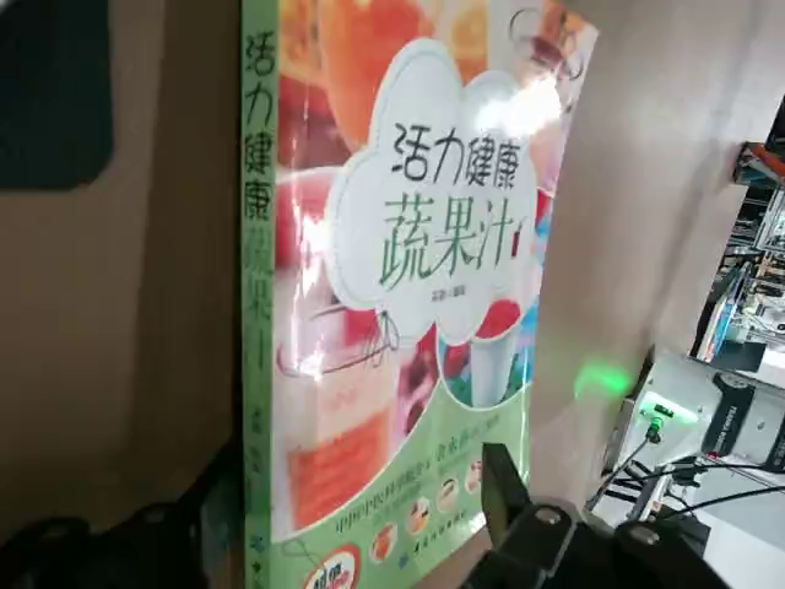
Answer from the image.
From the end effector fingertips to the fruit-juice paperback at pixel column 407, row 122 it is 4 inches.
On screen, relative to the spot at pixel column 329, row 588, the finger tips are higher.
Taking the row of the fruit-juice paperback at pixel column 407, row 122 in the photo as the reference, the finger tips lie below it.
